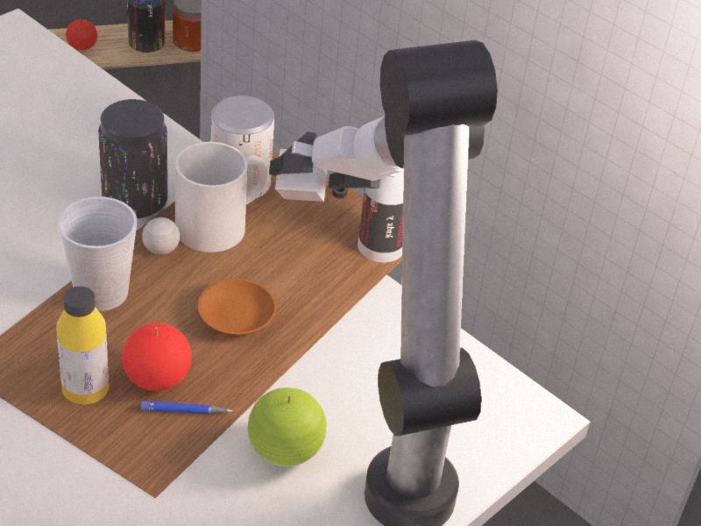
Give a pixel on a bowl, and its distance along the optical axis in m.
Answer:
(237, 307), 1.518 m

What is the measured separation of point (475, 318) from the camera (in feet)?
6.827

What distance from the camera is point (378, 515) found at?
1.317 metres

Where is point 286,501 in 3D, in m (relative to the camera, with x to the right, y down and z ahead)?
(-0.063, 0.233, 1.334)

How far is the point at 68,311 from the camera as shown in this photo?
132.8cm

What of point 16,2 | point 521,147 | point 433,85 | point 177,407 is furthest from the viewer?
point 16,2

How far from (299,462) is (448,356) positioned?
0.226 m

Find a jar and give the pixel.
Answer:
(134, 155)

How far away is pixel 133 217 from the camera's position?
1462 mm

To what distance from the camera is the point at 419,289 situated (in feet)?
3.826

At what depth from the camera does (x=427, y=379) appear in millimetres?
1206

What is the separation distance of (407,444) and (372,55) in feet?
2.806

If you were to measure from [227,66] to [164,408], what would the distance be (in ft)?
3.194

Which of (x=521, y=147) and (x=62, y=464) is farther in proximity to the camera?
(x=521, y=147)

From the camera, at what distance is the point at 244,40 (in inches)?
85.97

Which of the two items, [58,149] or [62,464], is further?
[58,149]

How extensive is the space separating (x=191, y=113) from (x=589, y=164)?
121.5 cm

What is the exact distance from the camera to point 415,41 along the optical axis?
1897 millimetres

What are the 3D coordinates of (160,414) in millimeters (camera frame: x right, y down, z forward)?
(-195, 155, 1401)
